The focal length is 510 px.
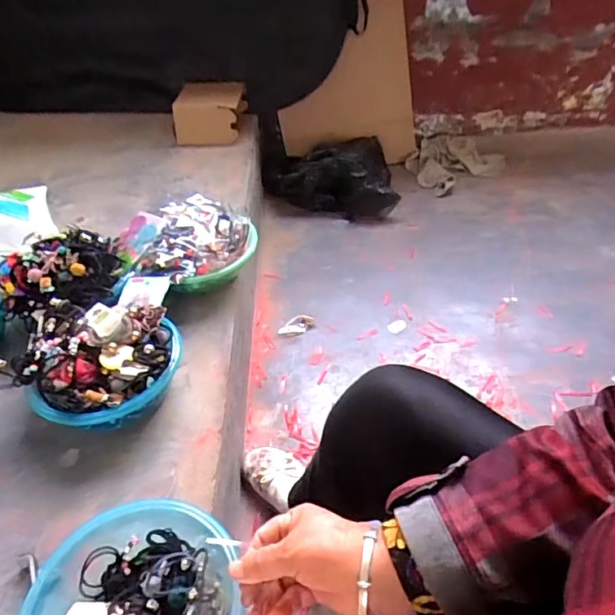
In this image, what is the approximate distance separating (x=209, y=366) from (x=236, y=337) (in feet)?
0.379

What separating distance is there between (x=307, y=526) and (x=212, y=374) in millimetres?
475

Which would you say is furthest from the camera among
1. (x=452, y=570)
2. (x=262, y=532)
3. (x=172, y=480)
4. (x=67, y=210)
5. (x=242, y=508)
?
(x=67, y=210)

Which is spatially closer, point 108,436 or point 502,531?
point 502,531

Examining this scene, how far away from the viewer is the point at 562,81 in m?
1.691

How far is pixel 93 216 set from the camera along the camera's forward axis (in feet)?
4.125

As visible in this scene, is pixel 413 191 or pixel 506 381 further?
pixel 413 191

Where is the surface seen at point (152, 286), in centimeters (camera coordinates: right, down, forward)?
(-26.7, -3.6, 87.4)

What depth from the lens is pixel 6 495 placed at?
700 millimetres

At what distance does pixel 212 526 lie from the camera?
1.879 ft

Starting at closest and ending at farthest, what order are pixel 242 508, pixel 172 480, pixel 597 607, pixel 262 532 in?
pixel 597 607 → pixel 262 532 → pixel 172 480 → pixel 242 508

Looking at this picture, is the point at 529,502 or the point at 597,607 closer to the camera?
the point at 597,607

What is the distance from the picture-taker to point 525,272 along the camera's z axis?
51.04 inches

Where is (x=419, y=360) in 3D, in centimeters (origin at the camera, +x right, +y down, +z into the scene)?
(24.1, 11.5, 109.3)

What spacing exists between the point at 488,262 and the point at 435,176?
0.456 m

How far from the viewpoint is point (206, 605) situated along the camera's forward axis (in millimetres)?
553

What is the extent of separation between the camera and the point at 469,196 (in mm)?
1580

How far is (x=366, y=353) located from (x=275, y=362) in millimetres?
203

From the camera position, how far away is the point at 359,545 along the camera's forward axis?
36.2cm

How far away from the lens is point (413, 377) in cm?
47.5

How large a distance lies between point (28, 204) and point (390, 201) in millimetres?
944

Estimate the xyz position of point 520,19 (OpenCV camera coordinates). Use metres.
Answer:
(0.675, -0.912, 1.609)

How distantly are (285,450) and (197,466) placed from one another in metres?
0.253
